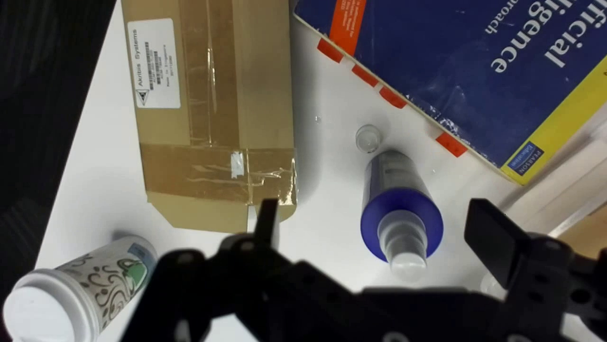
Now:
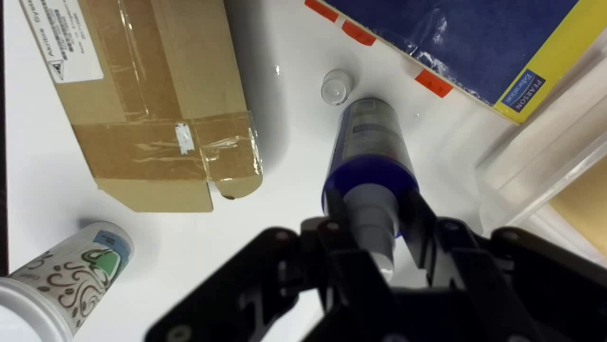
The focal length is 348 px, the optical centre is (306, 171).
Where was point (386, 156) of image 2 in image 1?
[419, 191]
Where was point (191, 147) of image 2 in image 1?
[241, 173]
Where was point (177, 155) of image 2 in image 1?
[227, 178]
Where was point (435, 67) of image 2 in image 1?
[454, 131]
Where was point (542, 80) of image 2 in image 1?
[541, 152]
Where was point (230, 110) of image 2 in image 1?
[279, 146]
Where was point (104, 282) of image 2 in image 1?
[131, 290]
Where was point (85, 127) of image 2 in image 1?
[152, 146]
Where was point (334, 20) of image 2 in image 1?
[373, 85]
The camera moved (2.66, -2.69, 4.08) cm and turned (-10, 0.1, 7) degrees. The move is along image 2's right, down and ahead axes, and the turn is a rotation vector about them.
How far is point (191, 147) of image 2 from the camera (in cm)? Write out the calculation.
Match in image 1: (241, 173)
Lens distortion: small
With the camera's turn undone = (241, 173) rotated by (10, -0.1, -7) degrees = (237, 120)
Parallax in x = 237 − 191 = 46 px
Pixels from centre = 237 − 306 = -69 px
Depth = (focal length × move right − pixels from centre × move ahead) ÷ parallax = (348 × 2.66 − (-69) × 4.08) ÷ 46 = (925.68 − (-281.52)) ÷ 46 = 1207.2 ÷ 46 = 26.2 cm
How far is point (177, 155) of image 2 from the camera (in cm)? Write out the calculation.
Match in image 1: (227, 178)
Lens distortion: small
With the camera's turn undone = (227, 178) rotated by (10, -0.1, -7) degrees = (223, 127)
Parallax in x = 223 − 177 = 46 px
Pixels from centre = 223 − 306 = -83 px
Depth = (focal length × move right − pixels from centre × move ahead) ÷ parallax = (348 × 2.66 − (-83) × 4.08) ÷ 46 = (925.68 − (-338.64)) ÷ 46 = 1264.32 ÷ 46 = 27.5 cm
